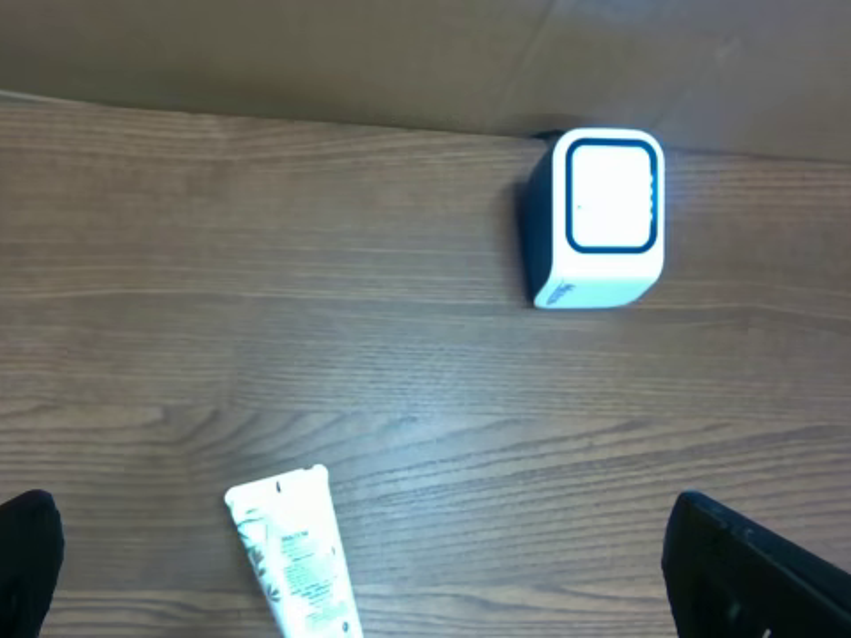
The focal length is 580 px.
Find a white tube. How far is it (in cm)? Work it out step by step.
Pixel: (282, 511)
Opposite edges: (255, 569), (343, 550)
Apparent span = √((343 − 255)² + (569 − 550)²) = 90 px
Physical span ≈ 6.0 cm
Depth = focal length × physical span / apparent span = 580 × 6.0 / 90 = 38.7 cm
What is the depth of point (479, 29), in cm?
41.5
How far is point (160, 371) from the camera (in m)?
0.43
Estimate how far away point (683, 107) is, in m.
0.48
